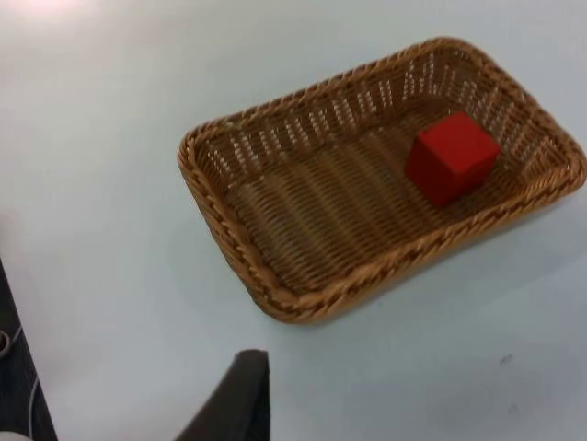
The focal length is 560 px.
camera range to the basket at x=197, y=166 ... 437 millimetres
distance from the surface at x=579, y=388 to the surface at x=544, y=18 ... 435 millimetres
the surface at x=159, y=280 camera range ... 454 millimetres
